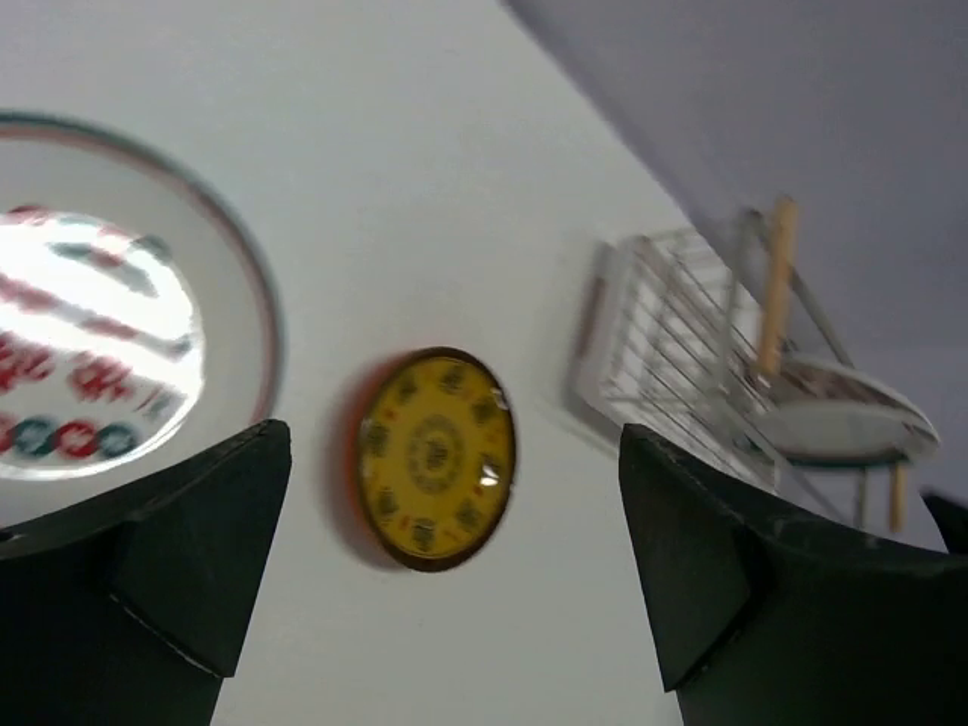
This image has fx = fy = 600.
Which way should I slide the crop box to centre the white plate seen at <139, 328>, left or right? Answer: left
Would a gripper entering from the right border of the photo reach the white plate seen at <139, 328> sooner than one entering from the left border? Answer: no
